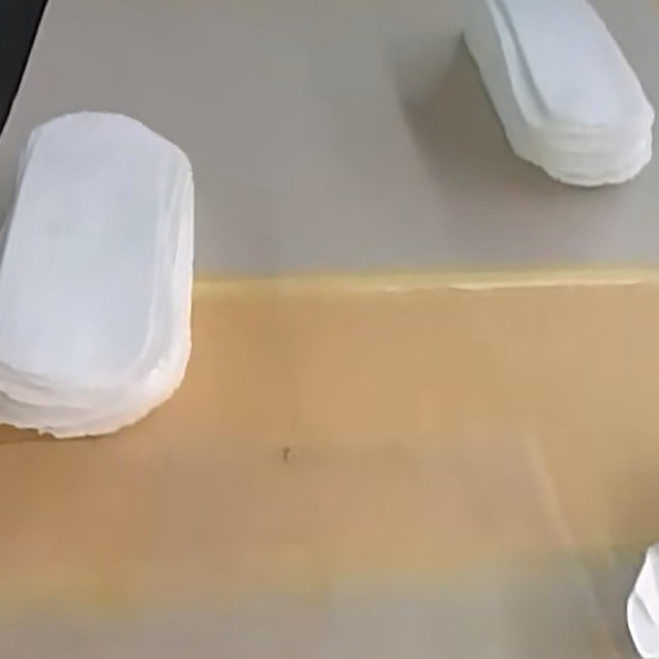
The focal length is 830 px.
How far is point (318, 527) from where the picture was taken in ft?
1.162

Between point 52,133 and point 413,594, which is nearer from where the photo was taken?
point 413,594

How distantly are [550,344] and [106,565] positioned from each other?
0.871 ft

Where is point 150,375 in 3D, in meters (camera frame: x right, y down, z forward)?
(-0.076, 0.019, 0.358)

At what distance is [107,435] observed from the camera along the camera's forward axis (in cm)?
36.9

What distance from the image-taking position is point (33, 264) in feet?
1.265

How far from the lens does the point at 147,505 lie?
355 mm

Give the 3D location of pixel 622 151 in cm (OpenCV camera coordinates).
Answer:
(17.4, -10.5, 48.4)

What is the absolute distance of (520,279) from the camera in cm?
46.5

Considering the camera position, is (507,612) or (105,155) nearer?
(507,612)

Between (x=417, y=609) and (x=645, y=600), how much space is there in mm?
89

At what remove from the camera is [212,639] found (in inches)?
12.58

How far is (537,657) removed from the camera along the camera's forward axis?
1.058 ft

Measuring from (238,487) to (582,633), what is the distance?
0.506 ft

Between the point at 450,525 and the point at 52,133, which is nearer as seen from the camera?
the point at 450,525

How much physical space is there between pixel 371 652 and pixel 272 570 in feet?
0.170

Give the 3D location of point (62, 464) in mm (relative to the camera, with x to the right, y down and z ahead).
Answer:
(-116, 59, 365)

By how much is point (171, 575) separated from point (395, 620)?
0.092m

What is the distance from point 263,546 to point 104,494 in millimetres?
73

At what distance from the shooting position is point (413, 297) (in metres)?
0.455

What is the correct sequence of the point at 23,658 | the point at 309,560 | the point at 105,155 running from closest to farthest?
the point at 23,658 → the point at 309,560 → the point at 105,155

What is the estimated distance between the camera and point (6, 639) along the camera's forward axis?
317mm

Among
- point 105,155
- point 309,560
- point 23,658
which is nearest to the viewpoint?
point 23,658
